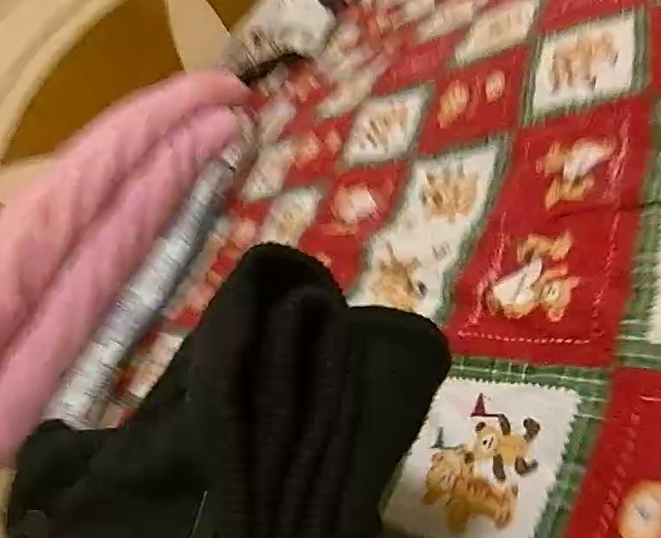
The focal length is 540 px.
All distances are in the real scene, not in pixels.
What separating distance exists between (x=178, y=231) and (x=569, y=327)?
51.2 centimetres

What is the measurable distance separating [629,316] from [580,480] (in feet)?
0.23

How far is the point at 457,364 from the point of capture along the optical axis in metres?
0.25

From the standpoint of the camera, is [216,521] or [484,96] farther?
[484,96]

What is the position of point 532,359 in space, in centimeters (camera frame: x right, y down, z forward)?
(8.8, 3.6, 21.7)

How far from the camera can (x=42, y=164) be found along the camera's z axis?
89.9cm

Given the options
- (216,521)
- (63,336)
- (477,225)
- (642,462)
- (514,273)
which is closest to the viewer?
(216,521)

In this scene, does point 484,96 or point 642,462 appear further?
point 484,96

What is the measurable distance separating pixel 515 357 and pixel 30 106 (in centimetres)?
99.6

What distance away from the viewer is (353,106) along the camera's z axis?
21.99 inches

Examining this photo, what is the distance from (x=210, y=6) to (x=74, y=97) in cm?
39.1

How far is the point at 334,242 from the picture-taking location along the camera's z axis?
1.346 feet

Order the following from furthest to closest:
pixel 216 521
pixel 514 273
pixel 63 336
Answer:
pixel 63 336
pixel 514 273
pixel 216 521

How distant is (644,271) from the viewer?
200 mm

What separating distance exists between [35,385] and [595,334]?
54.8 centimetres

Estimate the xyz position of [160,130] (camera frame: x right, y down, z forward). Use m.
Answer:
(-0.209, -0.182, 0.639)

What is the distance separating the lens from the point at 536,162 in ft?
0.96

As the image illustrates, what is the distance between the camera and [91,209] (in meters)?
0.58

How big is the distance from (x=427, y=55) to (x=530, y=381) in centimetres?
39.6

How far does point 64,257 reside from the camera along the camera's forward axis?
1.835 feet

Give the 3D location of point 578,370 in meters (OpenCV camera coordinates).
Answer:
(0.101, 0.037, 0.197)

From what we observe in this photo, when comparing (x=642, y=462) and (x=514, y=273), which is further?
(x=514, y=273)

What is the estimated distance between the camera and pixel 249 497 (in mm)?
92
